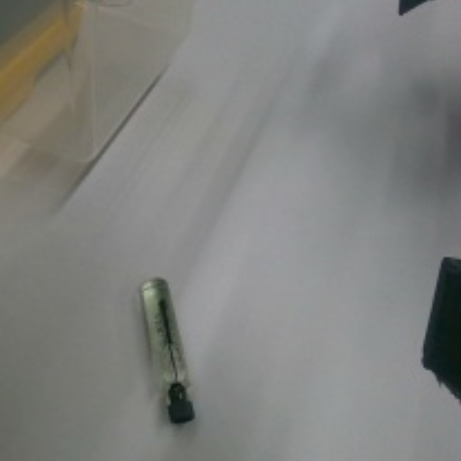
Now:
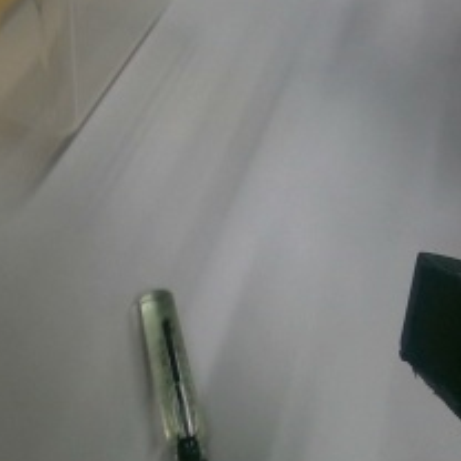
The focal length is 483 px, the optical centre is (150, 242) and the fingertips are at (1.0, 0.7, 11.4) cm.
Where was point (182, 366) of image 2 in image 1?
[174, 333]
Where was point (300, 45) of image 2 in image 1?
[278, 95]
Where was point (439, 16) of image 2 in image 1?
[395, 70]
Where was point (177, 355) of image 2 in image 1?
[171, 325]
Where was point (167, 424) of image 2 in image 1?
[162, 377]
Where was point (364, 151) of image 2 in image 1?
[328, 177]
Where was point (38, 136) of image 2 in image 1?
[65, 163]
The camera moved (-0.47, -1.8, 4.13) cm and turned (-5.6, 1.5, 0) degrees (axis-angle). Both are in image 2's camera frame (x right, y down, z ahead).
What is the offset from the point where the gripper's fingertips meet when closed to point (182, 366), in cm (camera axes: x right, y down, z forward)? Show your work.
In image 1: (174, 333)
Lens distortion: small
Without the rotation = (174, 333) rotated by (5.6, -1.5, 0) degrees = (161, 285)
Parallax in y = 285 − 366 = -81 px
Pixels from centre = 285 − 242 = 43 px
Depth = (focal length × move down − pixels from centre × move ahead) / parallax = (483 × (-1.8) − 43 × 4.13) / (-81) = (-869.4 − 177.59) / (-81) = -1046.99 / (-81) = 12.9 cm
Right of the camera = (x − centre x) × depth / focal length = (182 − 150) × 12.9 / 483 = 0.9 cm
Down from the camera = (y − centre y) × depth / focal length = (366 − 242) × 12.9 / 483 = 3.3 cm
From the fingertips = (right, down, depth) − fingertips = (0.9, 3.3, 12.9) − (1.0, 0.7, 11.4) = (-0.1, 2.6, 1.5) cm
Between the fingers? no
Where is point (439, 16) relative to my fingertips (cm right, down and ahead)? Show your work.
In image 1: (395, 70)
Lens distortion: small
Without the rotation = (395, 70) rotated by (5.6, -1.5, 0) degrees = (389, 17)
Parallax in x = 389 − 439 = -50 px
Pixels from centre = 389 − 150 = 239 px
Depth = (focal length × move right − pixels from centre × move ahead) / parallax = (483 × (-0.47) − 239 × 4.13) / (-50) = (-227.01 − 987.07) / (-50) = -1214.08 / (-50) = 24.3 cm
Right of the camera ≈ 14.8 cm
Down from the camera ≈ -11.4 cm
From the fingertips = (right, down, depth) − fingertips = (14.8, -11.4, 24.3) − (1.0, 0.7, 11.4) = (13.8, -12.1, 12.9) cm
Between the fingers? no
